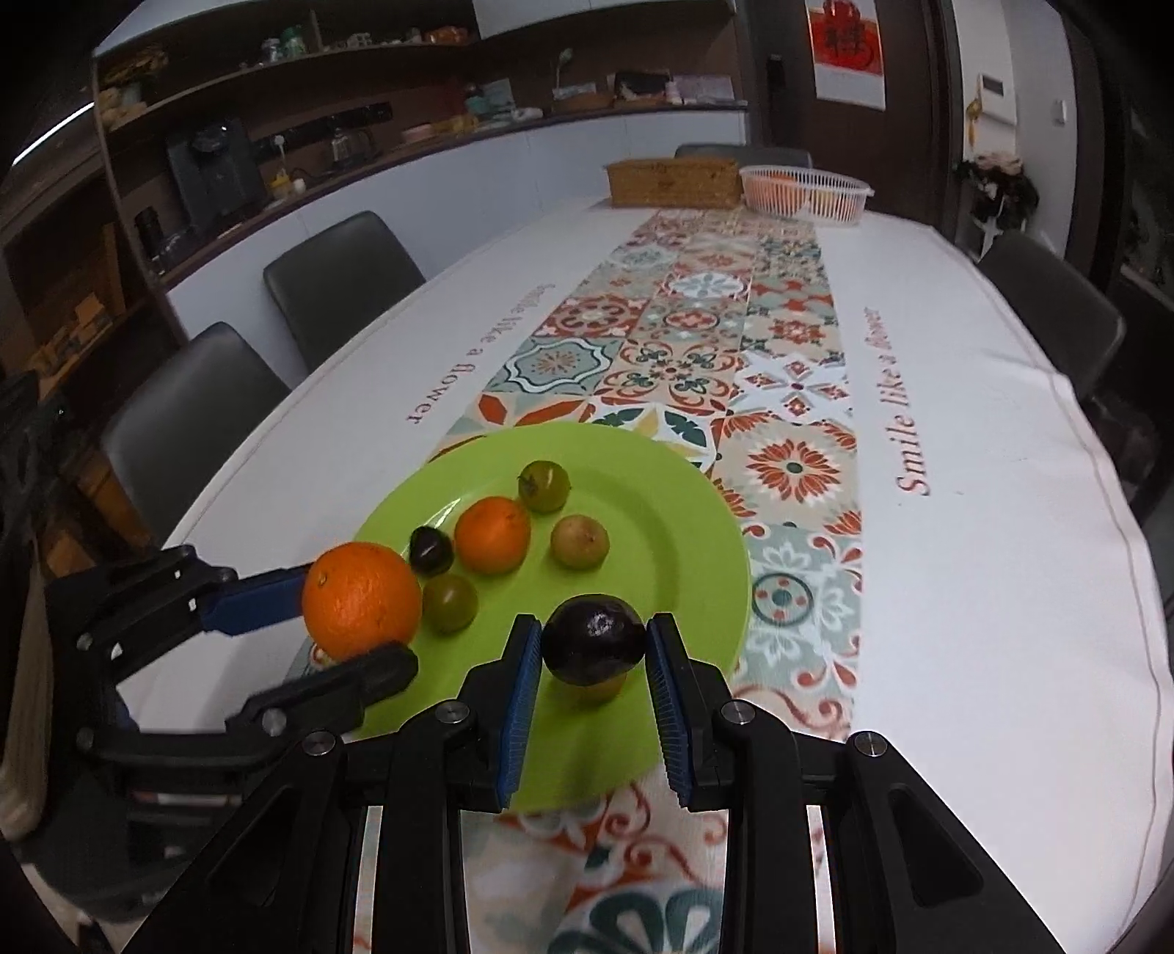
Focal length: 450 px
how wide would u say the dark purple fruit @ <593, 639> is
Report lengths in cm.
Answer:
2.6 cm
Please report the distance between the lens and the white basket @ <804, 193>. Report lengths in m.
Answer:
0.600 m
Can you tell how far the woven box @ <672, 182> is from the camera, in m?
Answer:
0.695 m
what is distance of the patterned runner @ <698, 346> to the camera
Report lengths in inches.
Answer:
14.2 in
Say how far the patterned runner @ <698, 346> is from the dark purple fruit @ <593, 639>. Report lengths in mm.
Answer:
314 mm
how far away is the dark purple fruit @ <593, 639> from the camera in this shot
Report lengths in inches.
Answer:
4.3 in
